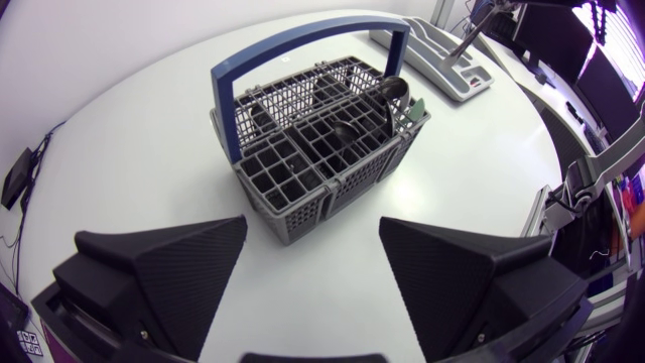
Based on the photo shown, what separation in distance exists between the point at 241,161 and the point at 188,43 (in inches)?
23.67

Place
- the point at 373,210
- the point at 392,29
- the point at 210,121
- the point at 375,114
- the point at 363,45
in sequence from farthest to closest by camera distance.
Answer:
the point at 363,45
the point at 210,121
the point at 373,210
the point at 375,114
the point at 392,29

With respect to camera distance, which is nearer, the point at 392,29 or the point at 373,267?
the point at 392,29

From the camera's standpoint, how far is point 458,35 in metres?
1.177

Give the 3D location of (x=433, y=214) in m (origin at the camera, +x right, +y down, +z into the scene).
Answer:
(0.183, 0.075, 0.307)

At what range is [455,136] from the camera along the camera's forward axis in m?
0.399

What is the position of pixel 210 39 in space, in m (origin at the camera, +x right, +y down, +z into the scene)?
(-0.311, -0.376, 0.566)

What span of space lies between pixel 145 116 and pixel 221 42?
0.310 meters

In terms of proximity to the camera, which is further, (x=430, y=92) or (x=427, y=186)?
(x=430, y=92)

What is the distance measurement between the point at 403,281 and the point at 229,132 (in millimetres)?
153

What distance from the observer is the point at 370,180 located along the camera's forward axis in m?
0.289

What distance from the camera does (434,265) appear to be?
0.062 metres

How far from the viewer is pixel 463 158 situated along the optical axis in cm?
36.8

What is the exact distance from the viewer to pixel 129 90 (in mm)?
440

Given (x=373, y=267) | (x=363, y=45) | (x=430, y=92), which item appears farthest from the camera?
(x=363, y=45)

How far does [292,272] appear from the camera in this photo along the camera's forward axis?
0.257 meters

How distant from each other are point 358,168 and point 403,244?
4.71 inches

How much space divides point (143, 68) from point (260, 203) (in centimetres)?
65.6

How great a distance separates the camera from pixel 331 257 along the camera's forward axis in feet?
0.885

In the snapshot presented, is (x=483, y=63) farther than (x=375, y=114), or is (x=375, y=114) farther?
(x=483, y=63)

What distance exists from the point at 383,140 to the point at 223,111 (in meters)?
0.161

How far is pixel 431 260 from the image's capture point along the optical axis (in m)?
0.064

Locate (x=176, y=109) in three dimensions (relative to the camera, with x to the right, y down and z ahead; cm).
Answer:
(-27.9, -11.3, 39.9)
